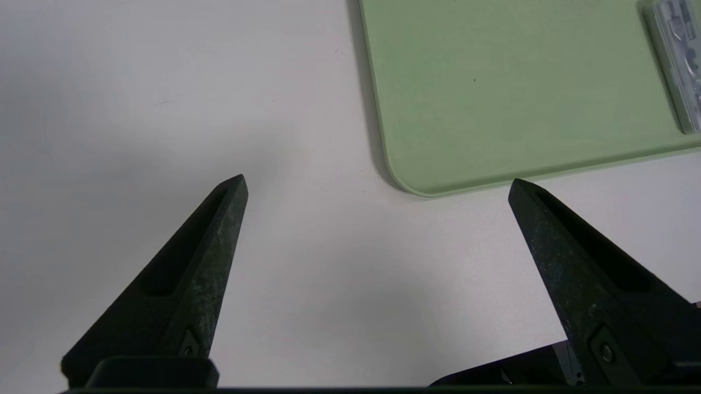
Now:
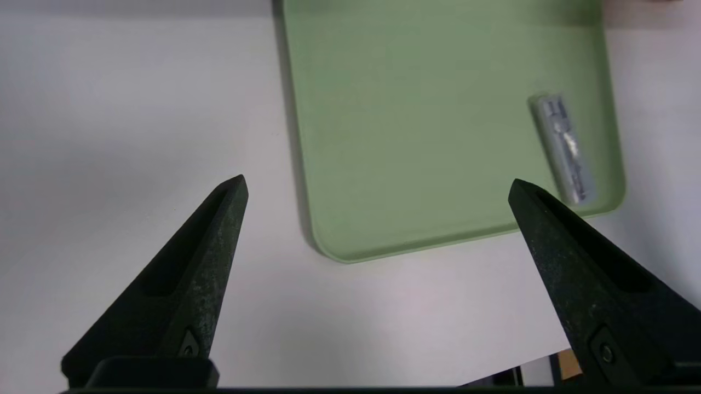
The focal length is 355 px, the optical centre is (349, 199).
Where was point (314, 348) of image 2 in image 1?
[386, 294]
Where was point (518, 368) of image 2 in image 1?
hidden
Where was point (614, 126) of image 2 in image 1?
out of view
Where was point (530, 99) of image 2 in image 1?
[640, 3]
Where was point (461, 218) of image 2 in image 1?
[554, 148]
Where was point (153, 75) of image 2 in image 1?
out of view
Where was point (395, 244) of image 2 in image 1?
[476, 177]
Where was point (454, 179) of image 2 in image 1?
[545, 101]
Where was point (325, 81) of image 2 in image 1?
out of view
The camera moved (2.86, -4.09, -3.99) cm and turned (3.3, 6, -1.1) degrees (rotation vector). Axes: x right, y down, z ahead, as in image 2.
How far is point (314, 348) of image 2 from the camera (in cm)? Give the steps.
In image 1: (386, 294)
Lens distortion: small
Corrected for the turn = (386, 294) rotated by (-3.3, -6, 1.1) degrees = (347, 316)
Parallax in x = 347 - 314 = 33 px
Pixels from centre = 347 - 349 = -2 px
Depth = (focal length * move right - pixels from centre * move ahead) / parallax = (355 * 2.86 - (-2) * (-3.99)) / 33 = (1015.3 - 7.98) / 33 = 1007.32 / 33 = 30.5 cm
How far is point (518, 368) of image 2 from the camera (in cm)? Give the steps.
In image 1: hidden, so can't triangulate
Depth by eye ~ 36.7 cm
